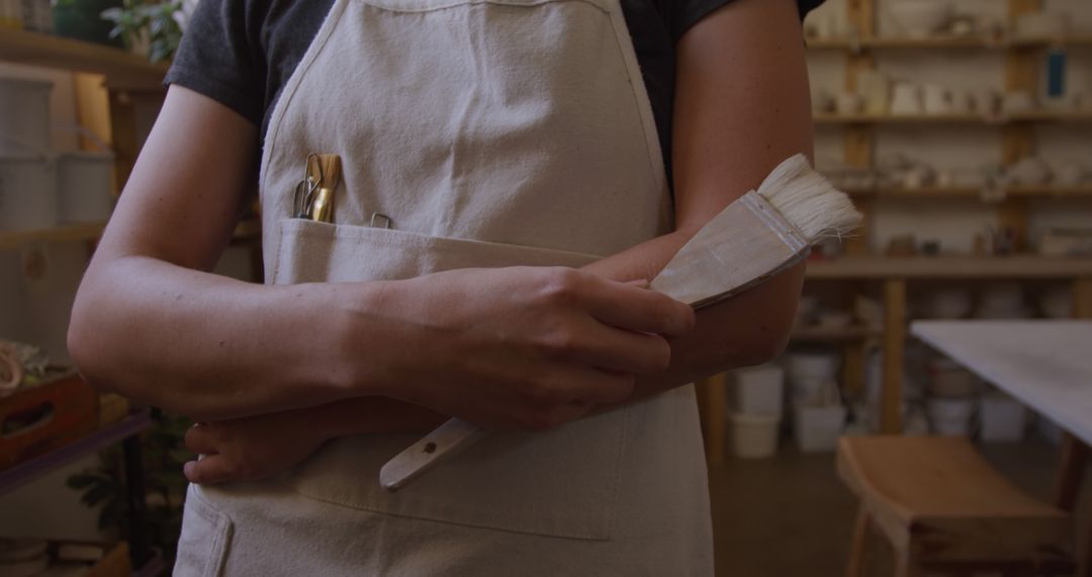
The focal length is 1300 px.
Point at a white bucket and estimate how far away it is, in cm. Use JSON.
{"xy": [85, 186], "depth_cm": 175.7}
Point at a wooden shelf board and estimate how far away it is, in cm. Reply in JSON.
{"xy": [900, 118], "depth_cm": 307.6}
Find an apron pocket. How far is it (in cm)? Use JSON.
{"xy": [496, 462], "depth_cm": 82.9}
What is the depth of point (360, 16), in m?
0.86
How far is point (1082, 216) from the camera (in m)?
3.26
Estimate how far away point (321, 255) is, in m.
0.85
